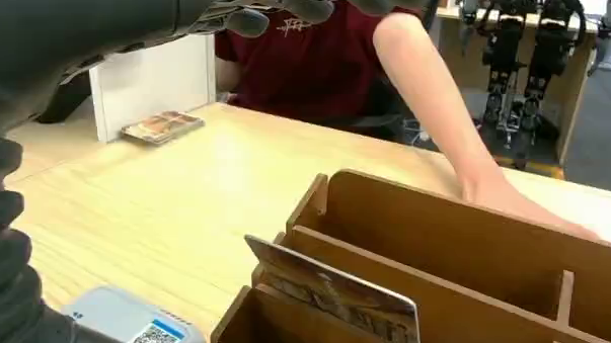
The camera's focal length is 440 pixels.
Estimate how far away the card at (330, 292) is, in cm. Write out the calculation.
Real size ~ 5.2 cm
Edges: (258, 261), (419, 331)
Size in the image = sqrt((419 - 258)**2 + (331 - 261)**2) = 176 px
Depth = focal length * real size / size in the image = 440 * 5.2 / 176 = 13.0 cm
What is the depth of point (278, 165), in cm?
50.4
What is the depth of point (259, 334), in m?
0.157
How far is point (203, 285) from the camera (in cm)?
30.1
